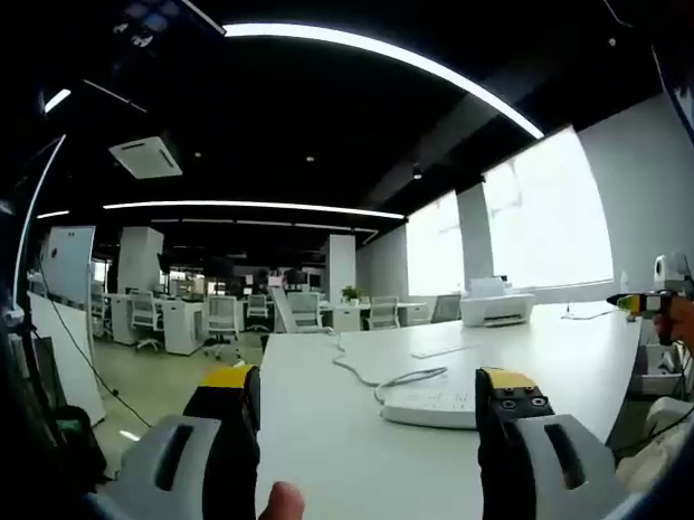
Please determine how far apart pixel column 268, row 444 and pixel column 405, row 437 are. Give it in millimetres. 178 mm
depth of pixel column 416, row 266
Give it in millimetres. 4804 mm
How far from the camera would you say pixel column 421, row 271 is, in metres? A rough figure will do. 4.61 m
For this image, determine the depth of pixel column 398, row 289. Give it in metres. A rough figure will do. 5.40 m
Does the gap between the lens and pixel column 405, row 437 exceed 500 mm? No
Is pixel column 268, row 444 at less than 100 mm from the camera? No
